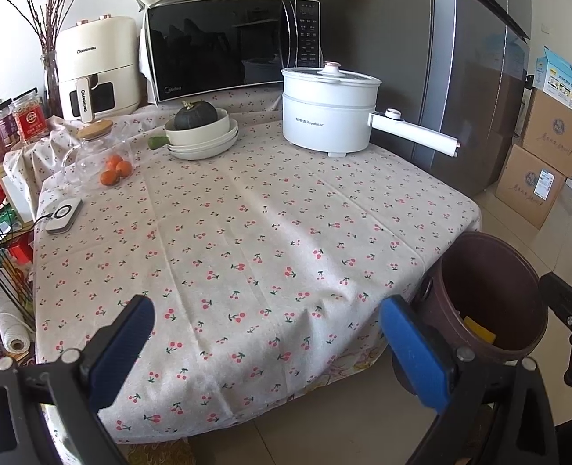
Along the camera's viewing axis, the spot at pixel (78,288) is 0.285 meters out.
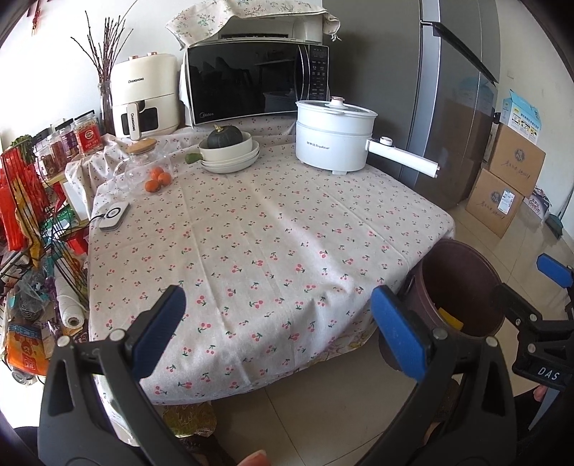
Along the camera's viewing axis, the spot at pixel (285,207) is 0.443 meters out.
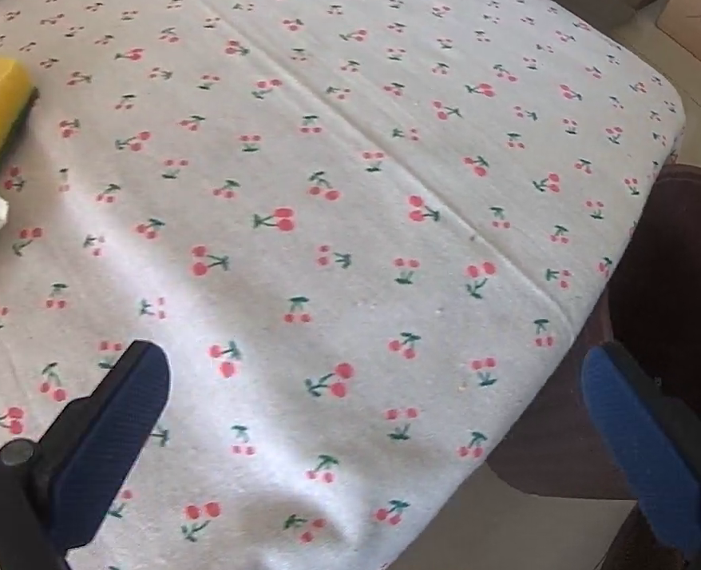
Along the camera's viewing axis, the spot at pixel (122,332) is 0.192 meters out.
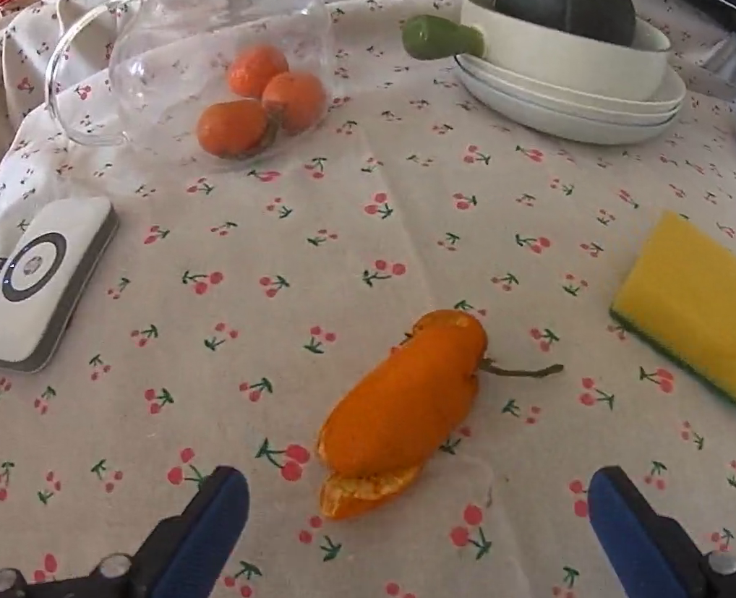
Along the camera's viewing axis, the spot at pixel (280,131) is 0.247 meters out.
